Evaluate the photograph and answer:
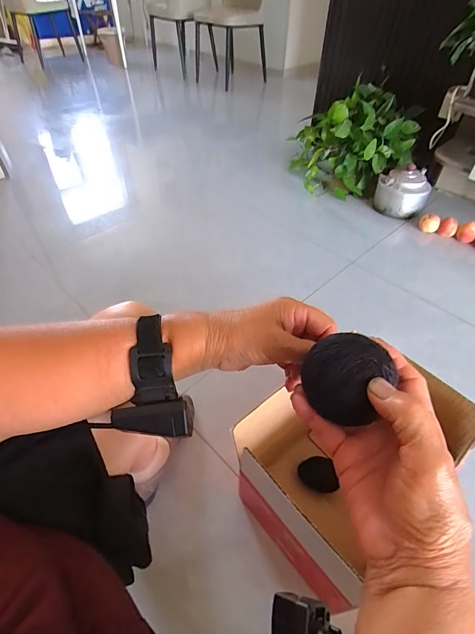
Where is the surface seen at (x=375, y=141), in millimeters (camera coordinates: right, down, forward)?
(556, -707, 1391)

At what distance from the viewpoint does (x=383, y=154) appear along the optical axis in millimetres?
1430

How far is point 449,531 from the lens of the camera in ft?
0.628

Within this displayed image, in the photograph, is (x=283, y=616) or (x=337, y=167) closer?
(x=283, y=616)

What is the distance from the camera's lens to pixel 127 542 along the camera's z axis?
14.99 inches

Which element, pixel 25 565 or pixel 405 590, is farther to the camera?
pixel 25 565

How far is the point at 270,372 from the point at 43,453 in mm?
562

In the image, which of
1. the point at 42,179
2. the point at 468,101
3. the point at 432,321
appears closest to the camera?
the point at 432,321

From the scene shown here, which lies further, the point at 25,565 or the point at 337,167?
the point at 337,167

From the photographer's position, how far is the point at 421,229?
1.354m

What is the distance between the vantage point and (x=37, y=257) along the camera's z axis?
1.808m

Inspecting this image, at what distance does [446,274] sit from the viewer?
1.226 meters

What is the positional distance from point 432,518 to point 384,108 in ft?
5.317

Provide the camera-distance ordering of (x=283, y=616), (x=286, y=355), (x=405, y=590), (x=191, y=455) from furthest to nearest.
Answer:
(x=191, y=455), (x=286, y=355), (x=283, y=616), (x=405, y=590)

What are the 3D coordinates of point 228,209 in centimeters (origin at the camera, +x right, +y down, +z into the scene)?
(-5.1, -62.3, 200.5)

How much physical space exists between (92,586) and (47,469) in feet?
0.354

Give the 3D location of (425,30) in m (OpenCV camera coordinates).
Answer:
(0.778, -1.184, 1.429)

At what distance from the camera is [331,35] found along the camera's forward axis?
167.5 cm

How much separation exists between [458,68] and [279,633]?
5.958 ft

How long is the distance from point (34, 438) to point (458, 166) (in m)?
1.745

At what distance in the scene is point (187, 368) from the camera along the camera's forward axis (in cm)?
31.6

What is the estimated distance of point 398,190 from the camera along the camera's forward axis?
136.5cm

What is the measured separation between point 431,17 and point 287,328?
1.777 meters
